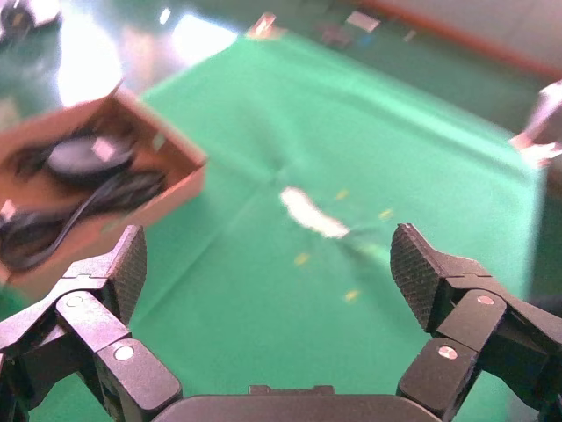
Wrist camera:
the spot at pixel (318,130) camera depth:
0.539 m.
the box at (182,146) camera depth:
0.417 m.
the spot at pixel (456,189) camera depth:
0.524 m.
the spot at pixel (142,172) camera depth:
0.416 m.
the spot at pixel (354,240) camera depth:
0.439 m.
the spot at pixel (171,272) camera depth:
0.371 m.
